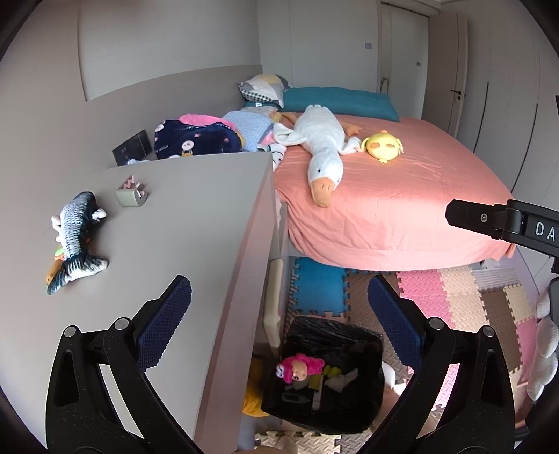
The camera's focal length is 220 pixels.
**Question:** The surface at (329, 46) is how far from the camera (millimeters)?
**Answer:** The depth is 2020 millimeters.

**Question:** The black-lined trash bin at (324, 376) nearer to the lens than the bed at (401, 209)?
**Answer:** Yes.

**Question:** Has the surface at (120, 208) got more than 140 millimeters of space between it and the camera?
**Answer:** Yes.

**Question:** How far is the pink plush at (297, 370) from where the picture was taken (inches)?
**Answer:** I'd say 21.3 inches.

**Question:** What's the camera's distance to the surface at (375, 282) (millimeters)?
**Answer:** Roughly 99 millimeters from the viewpoint.

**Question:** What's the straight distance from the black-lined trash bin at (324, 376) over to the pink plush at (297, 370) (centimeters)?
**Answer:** My estimate is 19.9 centimeters.

